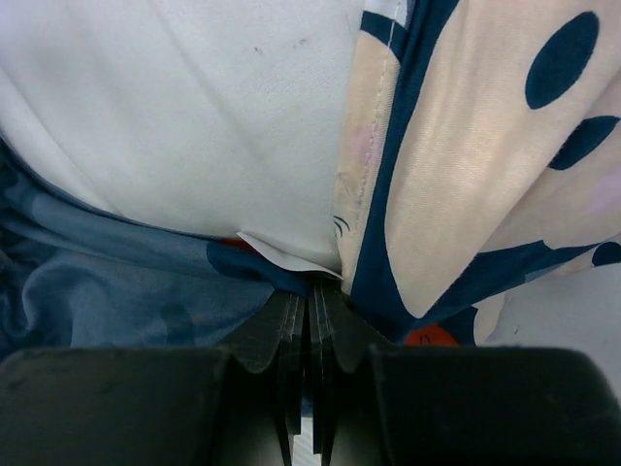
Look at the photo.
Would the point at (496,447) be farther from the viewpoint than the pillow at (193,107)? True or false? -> False
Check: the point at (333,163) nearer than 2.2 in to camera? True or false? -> False
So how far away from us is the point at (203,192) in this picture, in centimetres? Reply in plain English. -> In camera coordinates, the point at (203,192) has a depth of 12.7 cm.
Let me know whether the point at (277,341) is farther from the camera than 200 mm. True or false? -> False
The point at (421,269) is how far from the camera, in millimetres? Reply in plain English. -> From where the picture was taken, the point at (421,269) is about 115 mm away.
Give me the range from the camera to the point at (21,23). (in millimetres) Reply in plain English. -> Along the camera's viewing axis, the point at (21,23) is 121 mm out.
